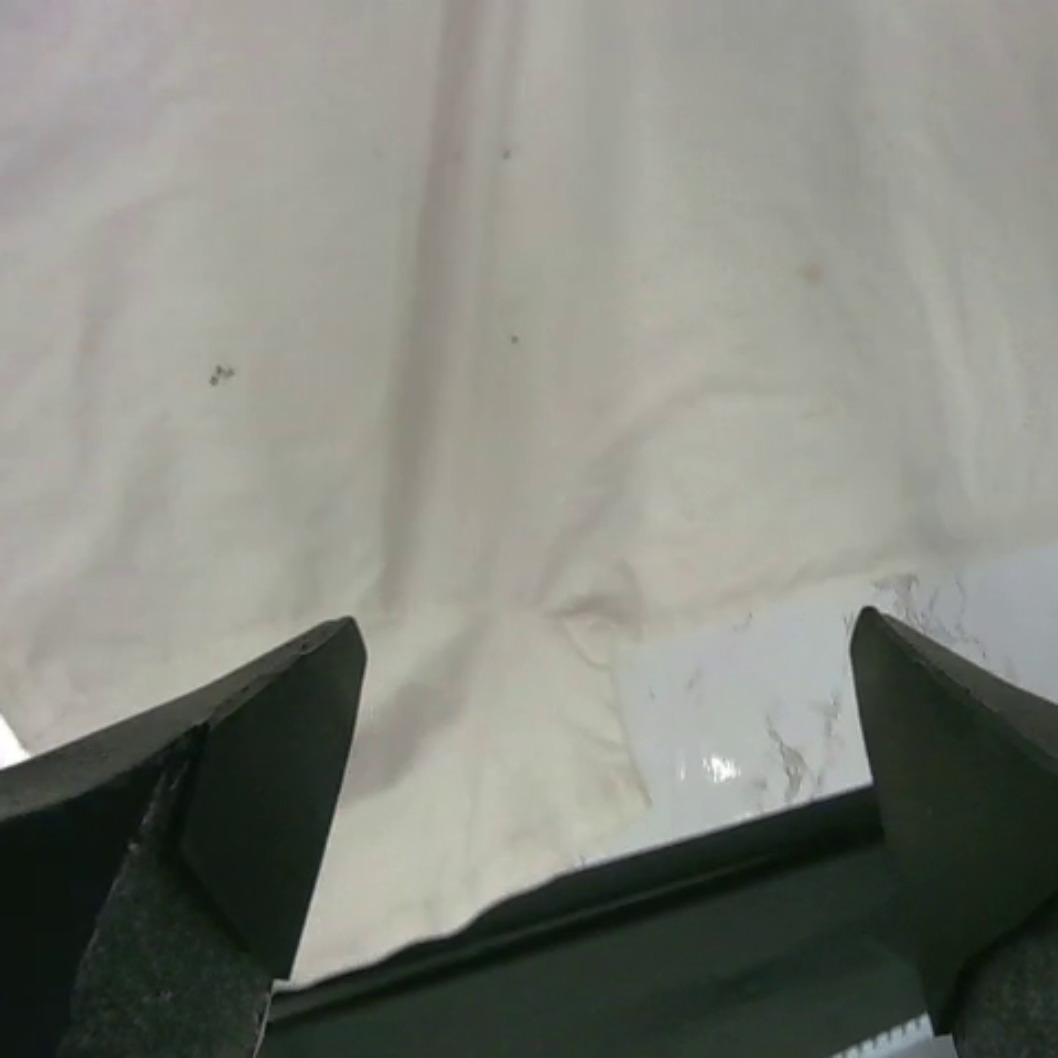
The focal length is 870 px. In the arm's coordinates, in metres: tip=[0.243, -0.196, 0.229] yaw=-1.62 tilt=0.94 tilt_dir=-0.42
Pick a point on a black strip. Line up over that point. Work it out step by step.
Black strip: at (776, 882)
Going straight down, the gripper lands at: (360, 566)
Error right in the picture ≈ 0.211 m
Error up in the picture ≈ -0.173 m
Picture right, in the arm's axes = (cos(yaw), sin(yaw)) = (cos(-1.62), sin(-1.62)) = (-0.049, -0.999)
Picture up, in the arm's axes = (-sin(yaw), cos(yaw)) = (0.999, -0.049)
Move = error right · picture right + error up · picture up = 0.211 · (-0.049, -0.999) + (-0.173) · (0.999, -0.049) = (-0.183, -0.202) m
Goal = tip + move = (0.243, -0.196) + (-0.183, -0.202) = (0.060, -0.398) m
Length of the move = √((-0.183)² + (-0.202)²) = 0.273 m
Lined up already (within 0.02 m)? 0.273 ≥ 0.02, so no
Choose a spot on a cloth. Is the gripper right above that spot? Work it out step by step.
Cloth: at (556, 287)
Going straight down, the gripper lands at: (360, 566)
Error right in the picture ≈ 0.083 m
Error up in the picture ≈ 0.119 m
Picture right, in the arm's axes = (cos(yaw), sin(yaw)) = (cos(-1.62), sin(-1.62)) = (-0.049, -0.999)
Picture up, in the arm's axes = (-sin(yaw), cos(yaw)) = (0.999, -0.049)
Move = error right · picture right + error up · picture up = 0.083 · (-0.049, -0.999) + 0.119 · (0.999, -0.049) = (0.115, -0.089) m
Goal = tip + move = (0.243, -0.196) + (0.115, -0.089) = (0.358, -0.285) m
Length of the move = √(0.115² + (-0.089)²) = 0.145 m
Lined up (within 0.02 m)? 0.145 ≥ 0.02, so no
